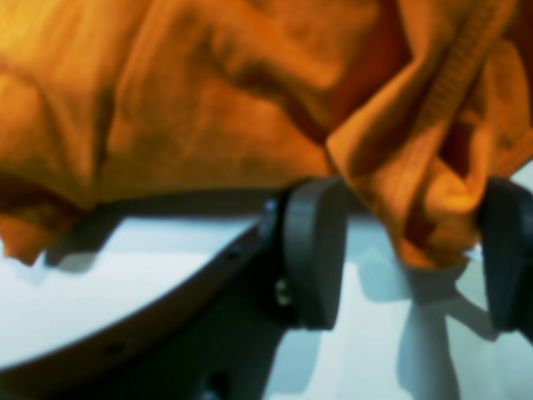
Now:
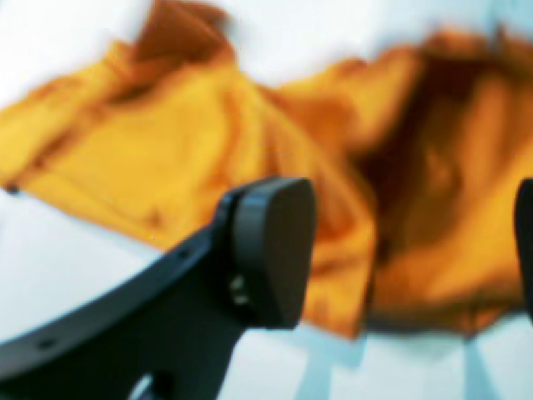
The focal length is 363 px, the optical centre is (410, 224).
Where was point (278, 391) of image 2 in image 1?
hidden
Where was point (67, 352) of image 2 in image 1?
on the gripper
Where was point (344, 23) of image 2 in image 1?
out of view
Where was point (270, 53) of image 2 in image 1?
out of view
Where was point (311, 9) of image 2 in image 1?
out of view
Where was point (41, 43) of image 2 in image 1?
out of view
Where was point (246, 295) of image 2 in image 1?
on the gripper
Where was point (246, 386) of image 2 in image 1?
hidden
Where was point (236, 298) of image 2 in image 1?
on the gripper
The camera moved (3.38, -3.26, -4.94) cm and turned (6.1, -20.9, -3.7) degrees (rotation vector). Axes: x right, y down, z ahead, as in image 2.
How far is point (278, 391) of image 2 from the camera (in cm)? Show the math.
In image 1: hidden, so can't triangulate
Estimated depth ≈ 20.2 cm
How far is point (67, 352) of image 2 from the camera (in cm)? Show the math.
In image 1: it moves with the camera, so can't triangulate
Estimated depth ≈ 4.5 cm
